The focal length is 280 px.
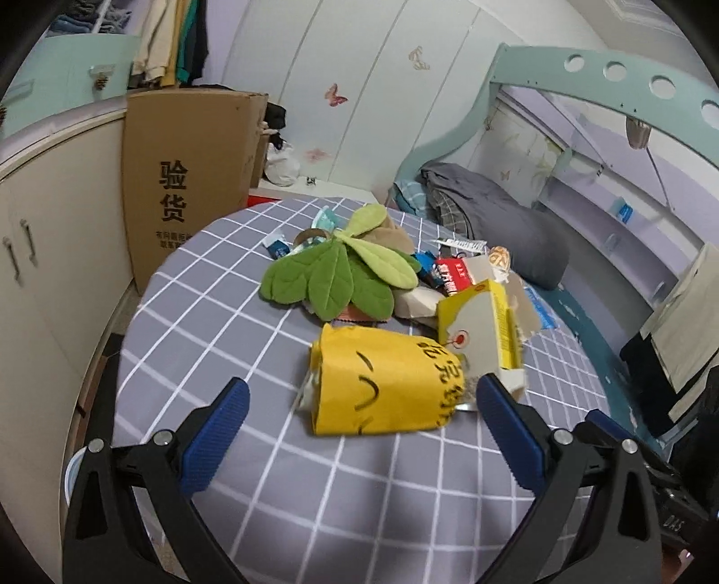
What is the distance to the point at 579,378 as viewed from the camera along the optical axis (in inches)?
11.02

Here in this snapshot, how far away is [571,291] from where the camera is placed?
4.853ft

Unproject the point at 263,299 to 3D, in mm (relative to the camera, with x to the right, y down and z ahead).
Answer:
(-79, -1, 211)

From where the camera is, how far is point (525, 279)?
1.254 m

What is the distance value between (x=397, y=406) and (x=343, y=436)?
3.8 cm

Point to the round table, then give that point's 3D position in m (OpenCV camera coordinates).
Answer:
(234,341), at (-0.087, 0.028, 0.172)

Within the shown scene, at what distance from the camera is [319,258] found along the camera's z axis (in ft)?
0.719

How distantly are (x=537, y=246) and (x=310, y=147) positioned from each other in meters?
1.297

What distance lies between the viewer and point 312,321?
21.1 cm

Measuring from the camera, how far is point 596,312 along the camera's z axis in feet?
4.175

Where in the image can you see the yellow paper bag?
[382,382]

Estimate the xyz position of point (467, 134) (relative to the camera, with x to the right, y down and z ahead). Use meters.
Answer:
(0.636, -1.001, 1.358)

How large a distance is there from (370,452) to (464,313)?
0.124 meters

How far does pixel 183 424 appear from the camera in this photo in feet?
0.231

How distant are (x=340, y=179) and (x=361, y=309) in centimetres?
147.6

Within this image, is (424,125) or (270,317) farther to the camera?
(424,125)

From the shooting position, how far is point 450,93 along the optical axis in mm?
1199

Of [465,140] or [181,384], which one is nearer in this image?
[181,384]

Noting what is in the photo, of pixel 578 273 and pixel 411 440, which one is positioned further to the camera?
pixel 578 273
